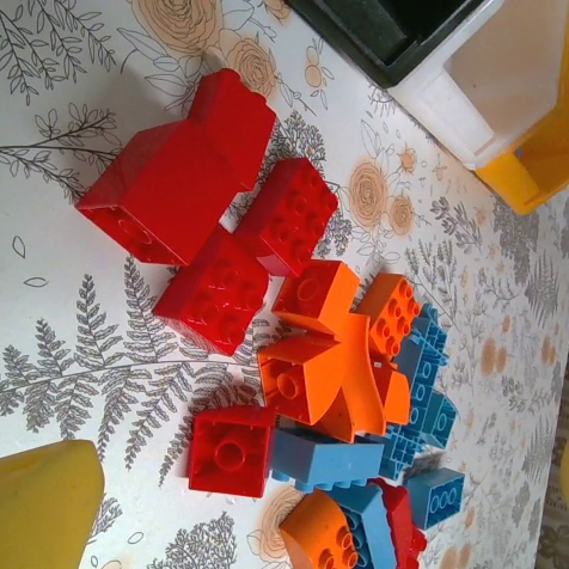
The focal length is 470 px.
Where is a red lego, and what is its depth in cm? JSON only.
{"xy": [282, 227], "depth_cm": 20.5}
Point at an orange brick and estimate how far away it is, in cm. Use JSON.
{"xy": [316, 534], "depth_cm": 24.9}
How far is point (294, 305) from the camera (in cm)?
22.6
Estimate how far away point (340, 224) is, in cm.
27.0
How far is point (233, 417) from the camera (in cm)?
19.9
